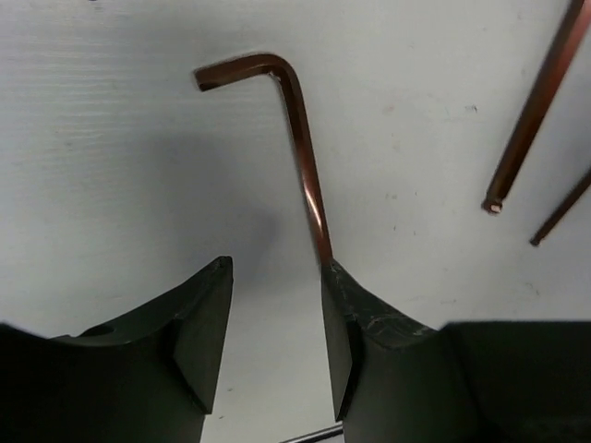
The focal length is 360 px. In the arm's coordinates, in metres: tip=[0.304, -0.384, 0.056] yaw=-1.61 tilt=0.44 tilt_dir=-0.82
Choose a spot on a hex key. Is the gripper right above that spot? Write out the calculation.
Hex key: at (563, 41)
Spot straight below the gripper: (250, 212)
Error right in the image ≈ 0.160 m
Error up in the image ≈ 0.074 m
Image right, in the arm's axes = (cos(yaw), sin(yaw)) = (cos(-1.61), sin(-1.61)) = (-0.039, -0.999)
Image up, in the arm's axes = (-sin(yaw), cos(yaw)) = (0.999, -0.039)
Move = error right × image right + error up × image up = 0.160 × (-0.039, -0.999) + 0.074 × (0.999, -0.039) = (0.068, -0.163) m
Target = tip + move = (0.304, -0.384) + (0.068, -0.163) = (0.372, -0.547) m
Distance to move = √(0.068² + (-0.163)²) = 0.177 m
Lined up (within 0.02 m)? 0.177 ≥ 0.02, so no
